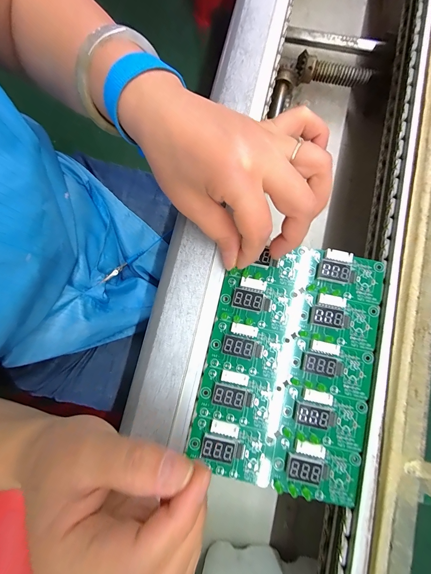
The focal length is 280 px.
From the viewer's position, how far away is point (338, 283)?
0.221 m

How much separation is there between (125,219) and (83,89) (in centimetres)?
19.3

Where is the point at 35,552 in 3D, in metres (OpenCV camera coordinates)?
(-0.082, 0.121, 0.127)

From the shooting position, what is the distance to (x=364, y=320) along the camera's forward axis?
22.0cm

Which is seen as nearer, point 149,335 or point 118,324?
point 149,335

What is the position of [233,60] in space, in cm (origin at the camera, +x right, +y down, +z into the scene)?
(1.6, -20.3, 25.0)

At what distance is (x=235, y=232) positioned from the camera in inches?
7.76

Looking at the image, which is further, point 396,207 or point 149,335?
point 396,207

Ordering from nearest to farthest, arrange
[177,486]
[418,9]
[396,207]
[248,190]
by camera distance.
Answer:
[177,486]
[248,190]
[396,207]
[418,9]

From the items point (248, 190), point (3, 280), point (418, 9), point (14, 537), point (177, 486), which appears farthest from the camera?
point (14, 537)

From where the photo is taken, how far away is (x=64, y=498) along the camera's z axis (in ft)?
0.441

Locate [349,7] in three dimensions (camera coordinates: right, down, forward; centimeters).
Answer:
(19.6, -40.8, 40.7)

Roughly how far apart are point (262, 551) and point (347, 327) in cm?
24.6

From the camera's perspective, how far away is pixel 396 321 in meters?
0.211

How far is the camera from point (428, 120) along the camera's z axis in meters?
0.237

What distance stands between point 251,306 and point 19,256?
0.170 metres

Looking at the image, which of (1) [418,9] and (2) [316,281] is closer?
(2) [316,281]

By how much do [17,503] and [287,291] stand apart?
2.217 feet

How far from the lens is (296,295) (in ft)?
0.738

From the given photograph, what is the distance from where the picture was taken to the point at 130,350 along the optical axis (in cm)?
39.6

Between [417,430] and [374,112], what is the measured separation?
1.208ft

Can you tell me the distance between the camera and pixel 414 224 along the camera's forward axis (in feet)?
0.726

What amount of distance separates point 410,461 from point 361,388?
5.2cm
